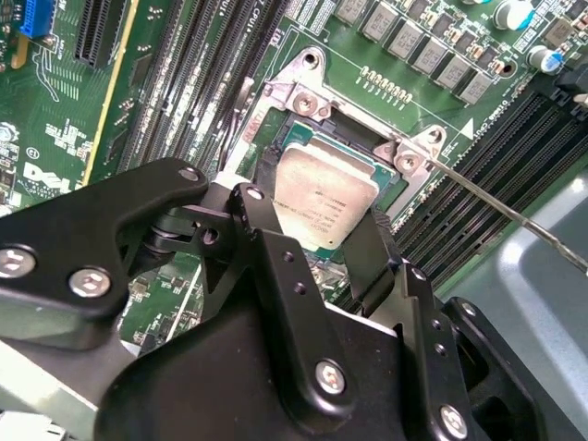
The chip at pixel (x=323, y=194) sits 15 cm from the camera.
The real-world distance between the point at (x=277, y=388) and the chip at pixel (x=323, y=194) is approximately 9 cm.
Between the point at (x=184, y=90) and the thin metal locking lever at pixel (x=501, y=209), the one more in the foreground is the thin metal locking lever at pixel (x=501, y=209).
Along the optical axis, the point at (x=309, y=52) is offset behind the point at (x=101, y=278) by 6 cm.
